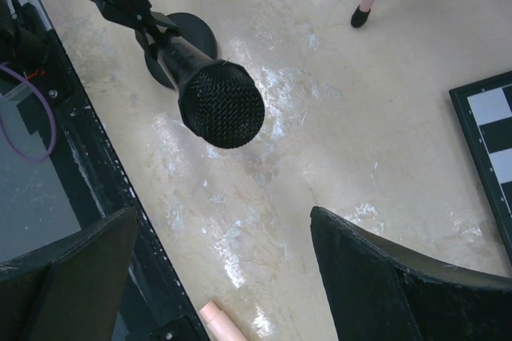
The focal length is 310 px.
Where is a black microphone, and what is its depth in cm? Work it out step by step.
Position in the image: (222, 108)
Endpoints: (188, 128), (222, 59)
Size in pixels = sqrt((222 - 188)^2 + (128 - 59)^2) = 77 px
Physical size ≈ 4.4 cm
Depth = focal length * physical size / size in pixels = 310 * 4.4 / 77 = 17.7 cm
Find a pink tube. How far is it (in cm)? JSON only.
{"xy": [222, 327], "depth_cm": 42.2}
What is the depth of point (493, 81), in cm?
35.9
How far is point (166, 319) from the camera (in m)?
0.468
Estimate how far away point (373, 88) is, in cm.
41.2
